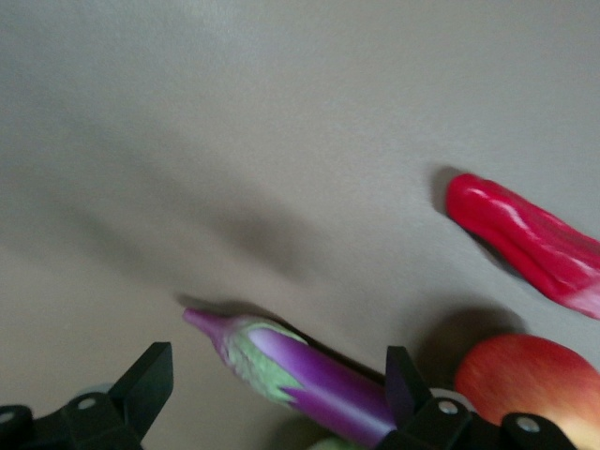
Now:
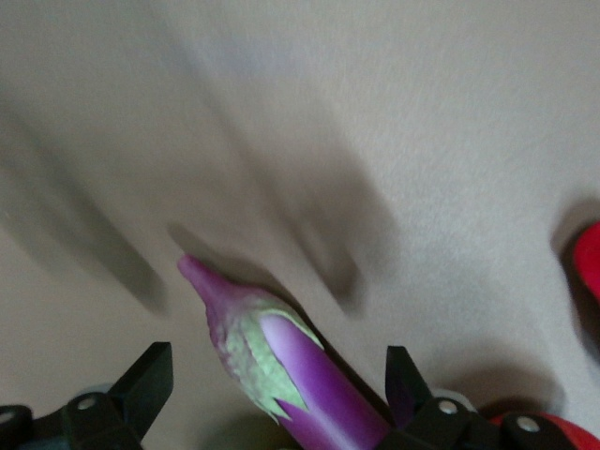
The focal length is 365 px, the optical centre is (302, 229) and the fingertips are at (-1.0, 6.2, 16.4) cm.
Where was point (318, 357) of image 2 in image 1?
[300, 348]
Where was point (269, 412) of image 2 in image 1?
[280, 401]
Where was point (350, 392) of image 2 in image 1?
[335, 367]
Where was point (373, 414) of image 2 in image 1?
[361, 379]
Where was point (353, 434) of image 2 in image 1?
[349, 398]
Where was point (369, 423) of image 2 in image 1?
[360, 386]
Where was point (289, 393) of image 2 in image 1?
[285, 379]
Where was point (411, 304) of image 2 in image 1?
[359, 287]
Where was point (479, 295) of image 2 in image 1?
[405, 263]
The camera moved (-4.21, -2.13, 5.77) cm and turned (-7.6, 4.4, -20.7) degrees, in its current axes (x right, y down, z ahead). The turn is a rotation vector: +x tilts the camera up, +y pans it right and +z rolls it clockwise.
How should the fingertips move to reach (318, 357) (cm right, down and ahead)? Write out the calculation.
Match in image 1: (300, 348)
Lens distortion: small
Without the rotation = (300, 348) rotated by (7.6, -4.4, 20.7) degrees = (241, 285)
Disparity in x = 241 - 318 = -77 px
Pixels from centre = 241 - 302 = -61 px
Depth = (focal length × move right - pixels from centre × move ahead) / disparity = (365 × (-4.21) - (-61) × 5.77) / (-77) = (-1536.65 - (-351.97)) / (-77) = -1184.68 / (-77) = 15.4 cm
Right of the camera = (x - centre x) × depth / focal length = (318 - 302) × 15.4 / 365 = 0.7 cm
Down from the camera = (y - centre y) × depth / focal length = (357 - 229) × 15.4 / 365 = 5.4 cm
Offset = (right, down, depth) - fingertips = (0.7, 5.4, 15.4) - (-1.0, 6.2, 16.4) = (1.7, -0.8, -1.0) cm
Between the fingers? yes
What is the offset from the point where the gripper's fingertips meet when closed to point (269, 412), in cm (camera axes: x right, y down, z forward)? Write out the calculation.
Match in image 1: (280, 401)
Lens distortion: small
Without the rotation = (280, 401) rotated by (7.6, -4.4, 20.7) degrees = (205, 325)
Disparity in y = 325 - 412 = -87 px
Pixels from centre = 325 - 229 = 96 px
Depth = (focal length × move down - pixels from centre × move ahead) / disparity = (365 × (-2.13) - 96 × 5.77) / (-87) = (-777.45 - 553.92) / (-87) = -1331.37 / (-87) = 15.3 cm
Right of the camera = (x - centre x) × depth / focal length = (269 - 302) × 15.3 / 365 = -1.4 cm
Down from the camera = (y - centre y) × depth / focal length = (412 - 229) × 15.3 / 365 = 7.7 cm
Offset = (right, down, depth) - fingertips = (-1.4, 7.7, 15.3) - (-1.0, 6.2, 16.4) = (-0.4, 1.5, -1.1) cm
Between the fingers? maybe
